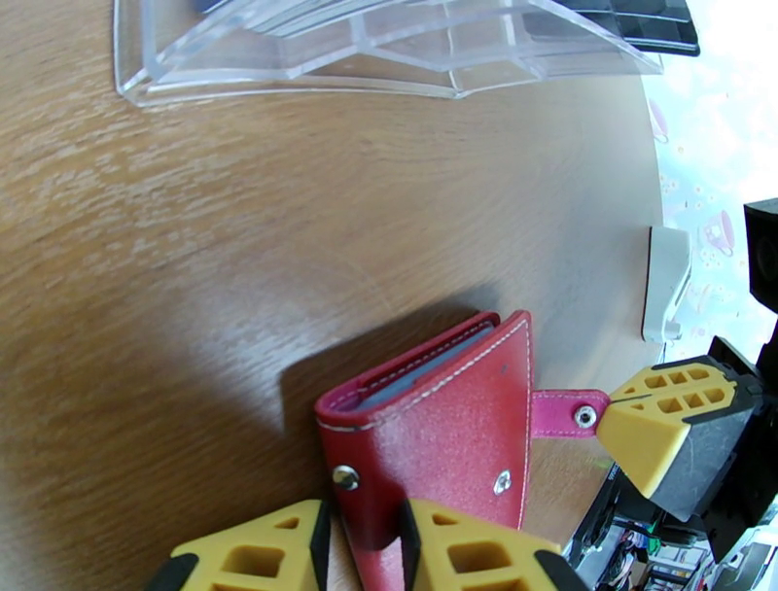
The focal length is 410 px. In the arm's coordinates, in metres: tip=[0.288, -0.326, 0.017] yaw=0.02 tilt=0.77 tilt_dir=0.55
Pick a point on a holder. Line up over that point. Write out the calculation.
Holder: at (438, 437)
Going straight down, the gripper lands at: (380, 508)
Offset right in the picture ≈ 0.013 m
Offset up in the picture ≈ 0.017 m
Picture right, in the arm's axes = (cos(yaw), sin(yaw)) = (cos(0.02), sin(0.02)) = (1.000, 0.020)
Picture up, in the arm's axes = (-sin(yaw), cos(yaw)) = (-0.020, 1.000)
Move = offset right × picture right + offset up × picture up = 0.013 × (1.000, 0.020) + 0.017 × (-0.020, 1.000) = (0.013, 0.017) m
Goal = tip + move = (0.288, -0.326) + (0.013, 0.017) = (0.301, -0.309) m
Distance to move = √(0.013² + 0.017²) = 0.021 m
Lined up to begin with (within 0.02 m)? 0.021 ≥ 0.02, so no
